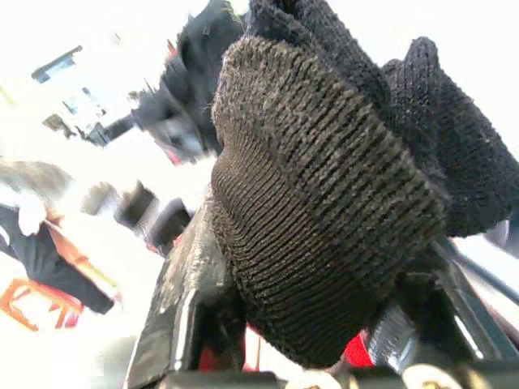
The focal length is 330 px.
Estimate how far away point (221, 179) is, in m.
0.065
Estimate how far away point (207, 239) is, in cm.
6.3
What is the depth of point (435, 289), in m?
0.058
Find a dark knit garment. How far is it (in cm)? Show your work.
Position in the image: (327, 208)
Edges: (231, 269), (368, 99)
Apparent size = √((368 − 231)² + (269 − 99)²) = 218 px
Physical size ≈ 3.8 cm
Depth = focal length × physical size / apparent size = 330 × 3.8 / 218 = 5.8 cm
